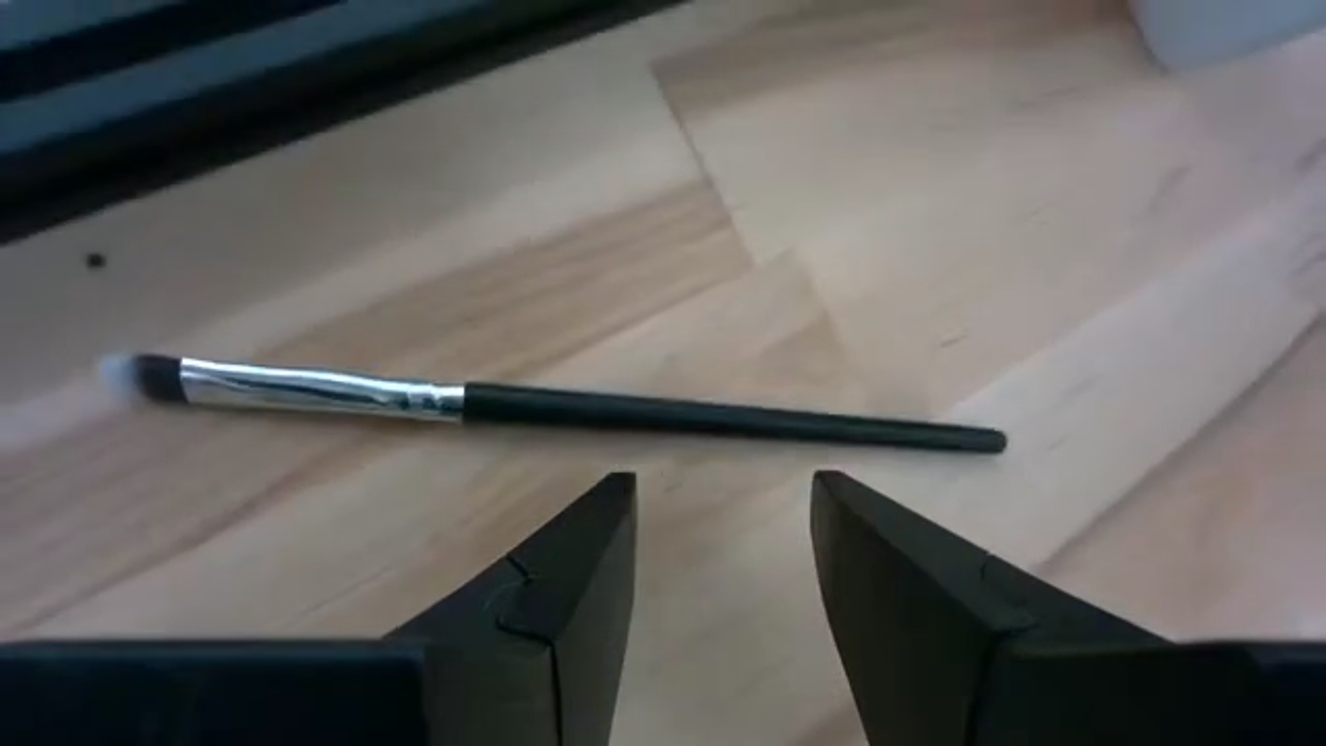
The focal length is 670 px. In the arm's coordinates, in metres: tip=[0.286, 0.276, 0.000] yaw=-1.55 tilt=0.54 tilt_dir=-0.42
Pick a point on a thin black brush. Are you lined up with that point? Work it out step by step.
Thin black brush: at (581, 407)
Spot straight below the gripper: (709, 494)
Offset right in the image ≈ -0.024 m
Offset up in the image ≈ 0.014 m
Image right, in the arm's axes = (cos(yaw), sin(yaw)) = (cos(-1.55), sin(-1.55)) = (0.021, -1.000)
Image up, in the arm's axes = (-sin(yaw), cos(yaw)) = (1.000, 0.021)
Move = offset right * image right + offset up * image up = -0.024 * (0.021, -1.000) + 0.014 * (1.000, 0.021) = (0.013, 0.024) m
Target = tip + move = (0.286, 0.276) + (0.013, 0.024) = (0.299, 0.300) m
Distance to move = sqrt(0.013^2 + 0.024^2) = 0.027 m
Lined up (within 0.02 m)? 0.027 >= 0.02, so no
